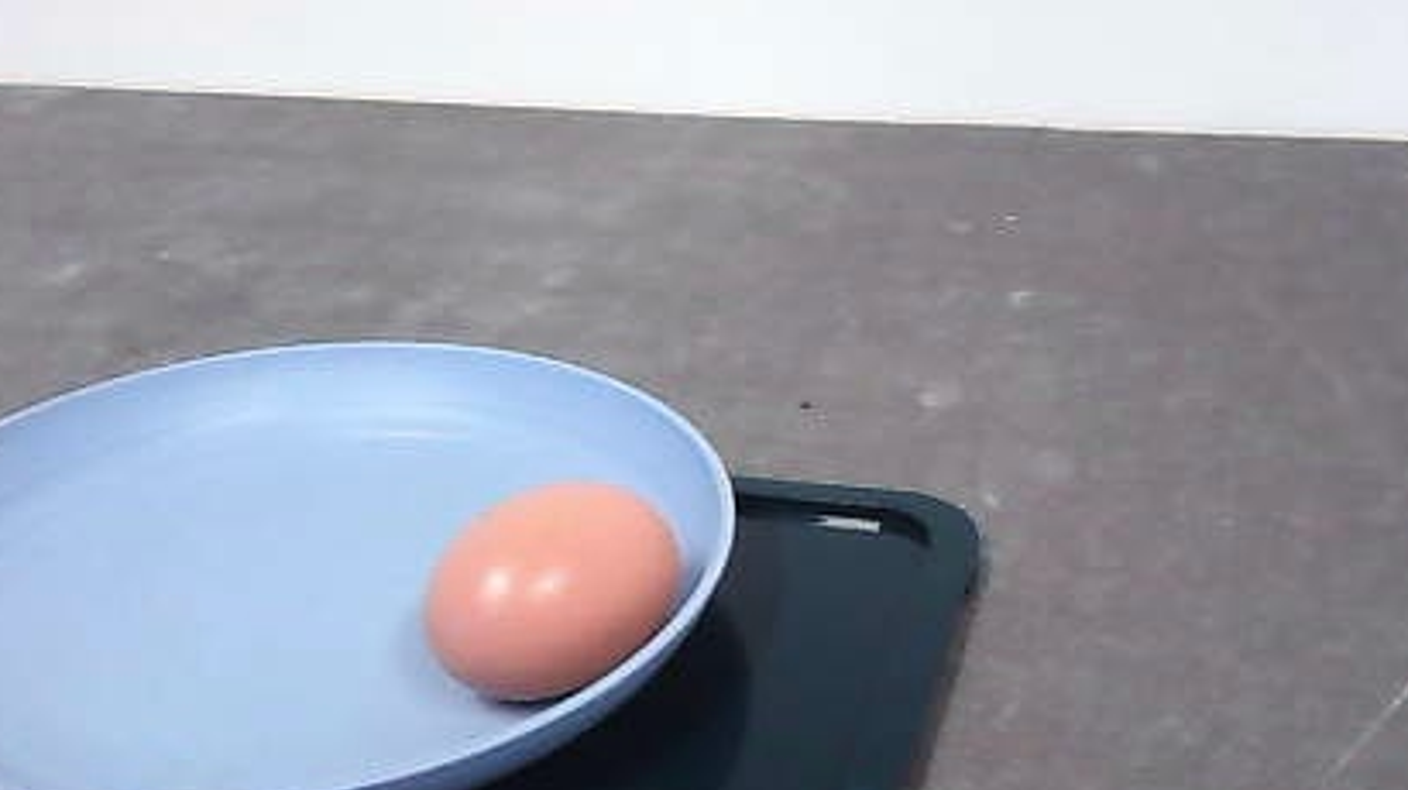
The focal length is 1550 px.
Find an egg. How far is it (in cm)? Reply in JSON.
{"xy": [554, 592], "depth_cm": 31.2}
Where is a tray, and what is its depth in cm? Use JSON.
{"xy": [770, 767], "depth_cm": 32.0}
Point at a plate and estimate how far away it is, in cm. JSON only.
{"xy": [118, 613], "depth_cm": 36.1}
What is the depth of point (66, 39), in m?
0.763
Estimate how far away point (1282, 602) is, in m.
0.376
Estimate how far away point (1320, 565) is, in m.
0.391
